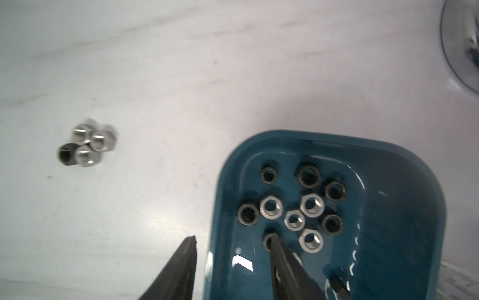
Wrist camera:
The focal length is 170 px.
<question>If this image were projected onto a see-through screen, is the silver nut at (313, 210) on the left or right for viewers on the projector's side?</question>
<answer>right</answer>
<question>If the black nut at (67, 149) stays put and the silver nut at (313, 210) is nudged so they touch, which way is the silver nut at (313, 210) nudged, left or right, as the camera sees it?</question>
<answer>left</answer>
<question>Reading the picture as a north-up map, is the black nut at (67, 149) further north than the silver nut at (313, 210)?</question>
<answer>yes</answer>
